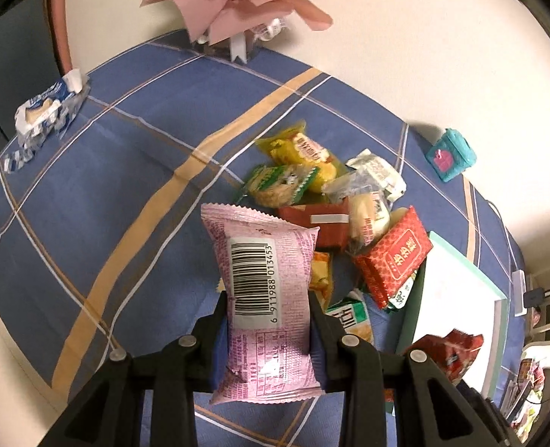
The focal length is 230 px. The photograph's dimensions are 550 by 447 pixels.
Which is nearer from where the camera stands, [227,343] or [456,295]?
[227,343]

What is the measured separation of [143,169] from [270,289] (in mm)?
228

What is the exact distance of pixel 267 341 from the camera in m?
0.09

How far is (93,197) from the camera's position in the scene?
0.682ft

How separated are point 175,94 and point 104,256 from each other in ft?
0.88

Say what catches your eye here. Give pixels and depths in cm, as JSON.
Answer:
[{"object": "pink barcoded packet", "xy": [267, 276], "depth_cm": 9.7}]

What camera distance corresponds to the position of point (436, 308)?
248 mm

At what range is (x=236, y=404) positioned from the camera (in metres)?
0.16

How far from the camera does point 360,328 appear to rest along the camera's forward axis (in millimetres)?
192

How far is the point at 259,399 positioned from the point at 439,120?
0.57 m

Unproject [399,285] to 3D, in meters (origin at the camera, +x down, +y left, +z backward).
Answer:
(0.061, -0.130, -0.209)

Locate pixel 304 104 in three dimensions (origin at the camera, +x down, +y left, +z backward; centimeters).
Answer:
(-20.1, -5.1, -35.4)

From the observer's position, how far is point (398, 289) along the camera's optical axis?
8.22 inches

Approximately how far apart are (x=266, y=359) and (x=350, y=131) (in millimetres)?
358

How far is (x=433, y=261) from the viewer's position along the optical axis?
0.910 ft

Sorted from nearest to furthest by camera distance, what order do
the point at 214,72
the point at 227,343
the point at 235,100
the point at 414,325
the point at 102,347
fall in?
the point at 227,343
the point at 102,347
the point at 414,325
the point at 235,100
the point at 214,72

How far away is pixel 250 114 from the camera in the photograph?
313mm

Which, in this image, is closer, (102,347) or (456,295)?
(102,347)
